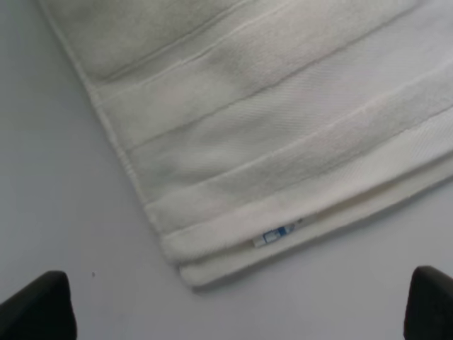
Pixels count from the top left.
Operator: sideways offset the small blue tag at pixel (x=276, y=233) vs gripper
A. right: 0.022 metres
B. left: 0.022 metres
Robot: A
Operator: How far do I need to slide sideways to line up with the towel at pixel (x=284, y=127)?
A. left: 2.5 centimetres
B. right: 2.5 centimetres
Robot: B
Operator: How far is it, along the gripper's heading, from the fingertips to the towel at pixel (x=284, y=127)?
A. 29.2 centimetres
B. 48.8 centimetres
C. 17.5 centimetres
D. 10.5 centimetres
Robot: D
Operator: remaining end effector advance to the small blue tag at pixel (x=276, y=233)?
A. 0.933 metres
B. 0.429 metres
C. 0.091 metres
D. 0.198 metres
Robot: C
